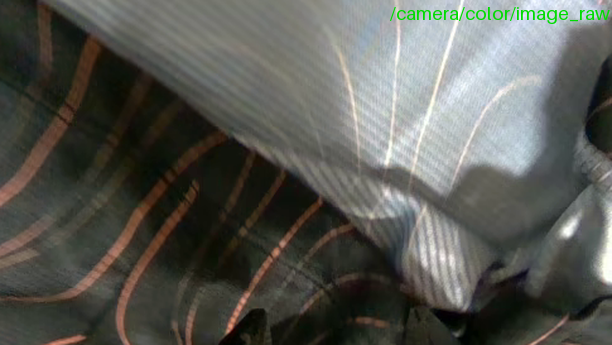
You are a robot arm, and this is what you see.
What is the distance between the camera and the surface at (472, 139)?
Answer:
about 104 mm
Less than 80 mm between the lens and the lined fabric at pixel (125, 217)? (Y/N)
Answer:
N
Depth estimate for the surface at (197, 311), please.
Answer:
about 116 mm
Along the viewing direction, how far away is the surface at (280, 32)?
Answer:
about 96 mm
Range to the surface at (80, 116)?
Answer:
about 101 mm
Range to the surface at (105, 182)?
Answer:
about 106 mm
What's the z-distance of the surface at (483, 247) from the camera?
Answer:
about 113 mm
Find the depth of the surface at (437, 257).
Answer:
about 111 mm
